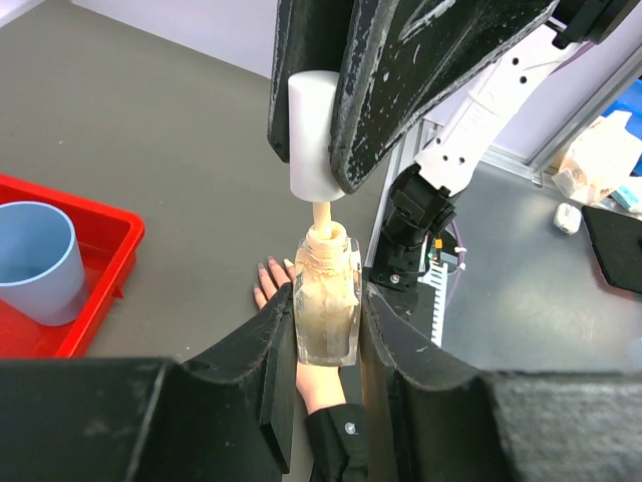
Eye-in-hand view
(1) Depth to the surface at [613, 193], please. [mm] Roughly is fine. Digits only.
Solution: 789
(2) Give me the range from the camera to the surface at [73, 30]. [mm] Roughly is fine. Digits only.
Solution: 701
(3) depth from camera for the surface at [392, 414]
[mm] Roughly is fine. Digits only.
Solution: 63
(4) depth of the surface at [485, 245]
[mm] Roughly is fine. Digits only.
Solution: 654
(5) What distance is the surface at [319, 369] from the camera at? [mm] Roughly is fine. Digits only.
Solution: 440
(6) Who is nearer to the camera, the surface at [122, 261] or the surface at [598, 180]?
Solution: surface at [122, 261]
